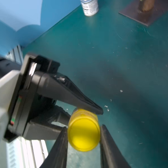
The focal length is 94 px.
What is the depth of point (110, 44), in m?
0.353
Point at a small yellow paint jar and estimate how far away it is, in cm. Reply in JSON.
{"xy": [82, 115], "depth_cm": 9.1}
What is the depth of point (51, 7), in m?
0.490
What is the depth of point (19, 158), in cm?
28.1
